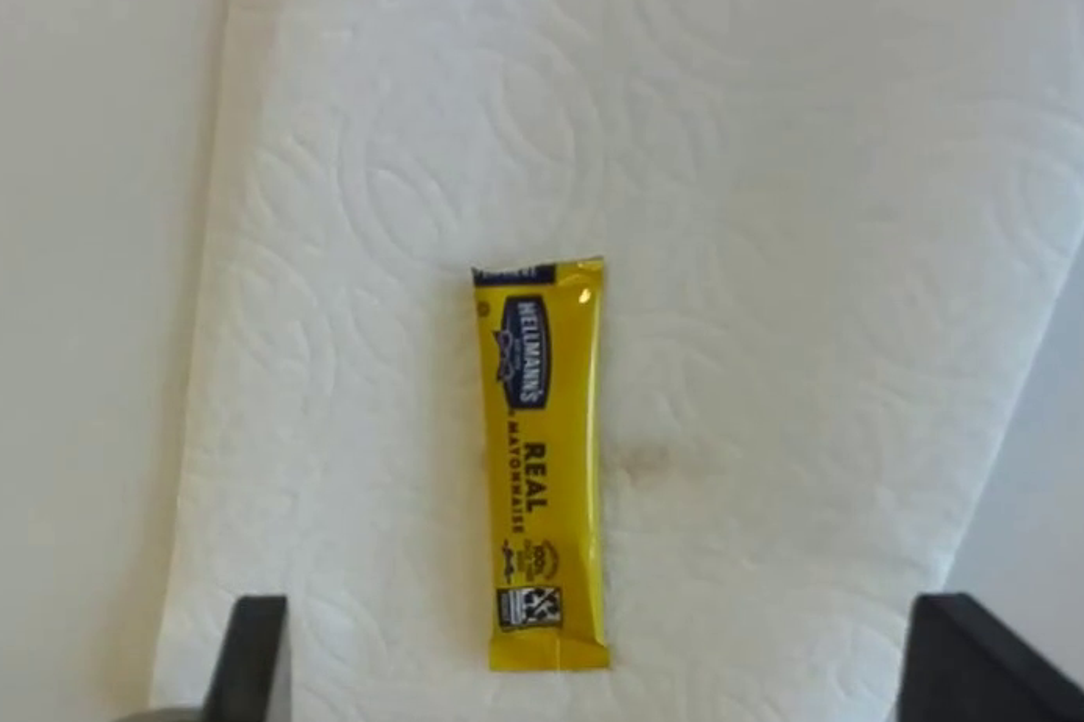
A ruler laid along the sachet at (548, 468) would read about 3.9 inches.
Edge to edge, the sachet at (548, 468) spans 1.0 inches.
The depth of the sachet at (548, 468) is 10.4 inches.
